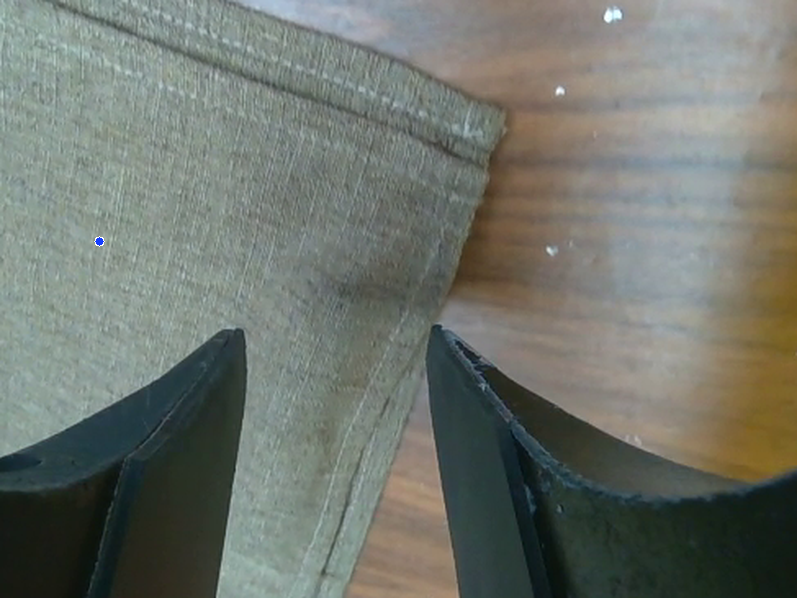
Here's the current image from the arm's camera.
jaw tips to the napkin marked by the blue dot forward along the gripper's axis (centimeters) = 5
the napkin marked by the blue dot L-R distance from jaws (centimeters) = 7 to the left
